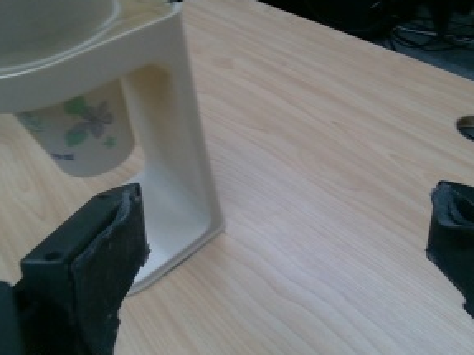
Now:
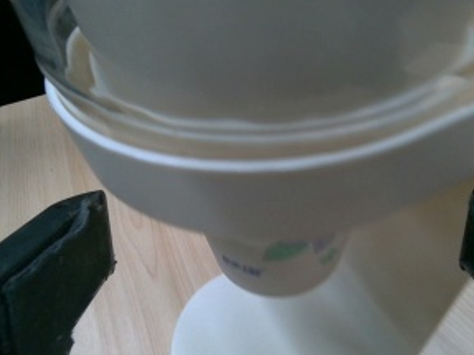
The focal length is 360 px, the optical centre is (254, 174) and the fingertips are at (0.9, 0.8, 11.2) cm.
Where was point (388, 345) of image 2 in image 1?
[190, 205]
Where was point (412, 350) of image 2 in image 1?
[205, 204]
